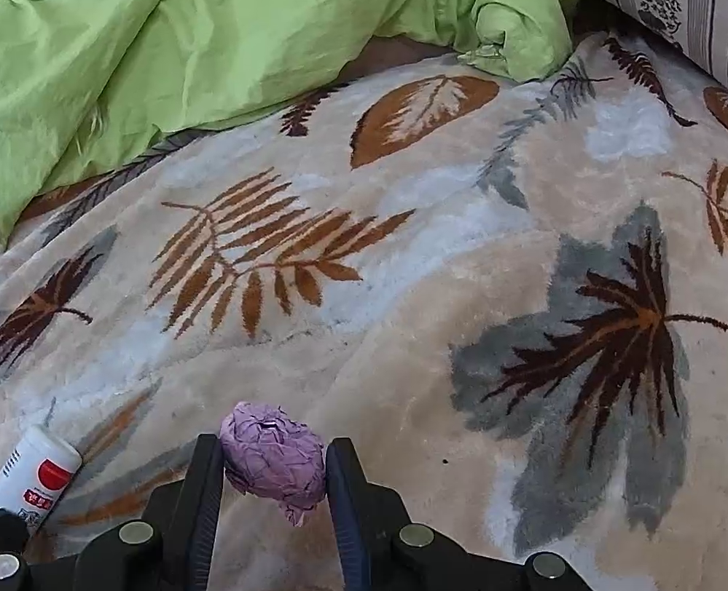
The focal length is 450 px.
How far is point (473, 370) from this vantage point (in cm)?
17.5

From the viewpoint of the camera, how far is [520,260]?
0.659 feet

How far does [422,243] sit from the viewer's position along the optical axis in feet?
0.708

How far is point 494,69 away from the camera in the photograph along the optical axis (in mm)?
373

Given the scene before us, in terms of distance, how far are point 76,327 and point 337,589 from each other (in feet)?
0.703

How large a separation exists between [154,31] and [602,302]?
1.451 ft

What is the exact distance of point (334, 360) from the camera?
188 mm

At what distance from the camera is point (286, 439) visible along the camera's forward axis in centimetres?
11.6

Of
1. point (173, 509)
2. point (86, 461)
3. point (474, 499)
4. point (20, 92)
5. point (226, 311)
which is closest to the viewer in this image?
point (173, 509)

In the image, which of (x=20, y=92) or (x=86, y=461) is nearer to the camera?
(x=86, y=461)

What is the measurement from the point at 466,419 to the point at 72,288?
0.257 metres

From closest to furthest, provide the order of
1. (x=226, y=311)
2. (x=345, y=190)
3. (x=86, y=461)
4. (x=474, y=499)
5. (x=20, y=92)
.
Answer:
1. (x=474, y=499)
2. (x=86, y=461)
3. (x=226, y=311)
4. (x=345, y=190)
5. (x=20, y=92)

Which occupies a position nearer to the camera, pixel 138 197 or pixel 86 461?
pixel 86 461

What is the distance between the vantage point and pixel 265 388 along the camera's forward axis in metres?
0.183

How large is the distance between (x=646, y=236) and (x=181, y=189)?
31.6 centimetres

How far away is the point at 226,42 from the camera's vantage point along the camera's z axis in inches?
14.42

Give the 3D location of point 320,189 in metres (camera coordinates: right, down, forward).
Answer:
(-0.026, -0.068, 0.280)

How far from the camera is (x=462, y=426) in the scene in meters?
0.161

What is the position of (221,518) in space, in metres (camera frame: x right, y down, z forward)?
(-0.049, 0.082, 0.143)

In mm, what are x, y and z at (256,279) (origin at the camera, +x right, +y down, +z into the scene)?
(-56, -8, 230)

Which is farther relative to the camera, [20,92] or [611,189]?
[20,92]

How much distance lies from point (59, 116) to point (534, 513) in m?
0.465

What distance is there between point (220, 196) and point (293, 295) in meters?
0.127
